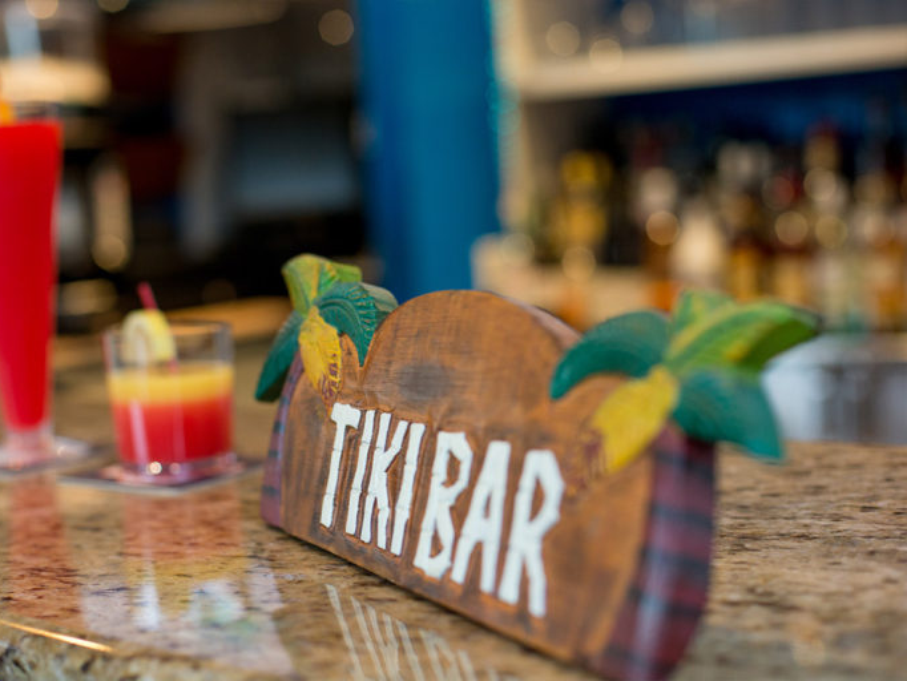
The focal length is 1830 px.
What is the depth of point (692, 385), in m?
0.688
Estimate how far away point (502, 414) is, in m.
0.751
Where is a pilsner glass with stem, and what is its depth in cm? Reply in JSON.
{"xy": [12, 262], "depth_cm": 110.8}
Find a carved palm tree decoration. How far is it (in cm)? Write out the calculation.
Pixel: (685, 374)
Edge pixels: (555, 398), (815, 331)
Size in the image = sqrt((815 - 555)^2 + (398 - 331)^2) = 268 px
Actual size ≈ 10.2 cm
Depth = focal length * actual size / size in the image = 1830 * 10.2 / 268 = 69.6 cm
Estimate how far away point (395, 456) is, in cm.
80.4
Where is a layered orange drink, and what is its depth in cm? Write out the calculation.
Pixel: (170, 397)
Edge pixels: (160, 313), (177, 478)
Size in the image = sqrt((177 - 160)^2 + (478 - 313)^2) = 166 px
Actual size ≈ 9.2 cm
Depth = focal length * actual size / size in the image = 1830 * 9.2 / 166 = 101.4 cm
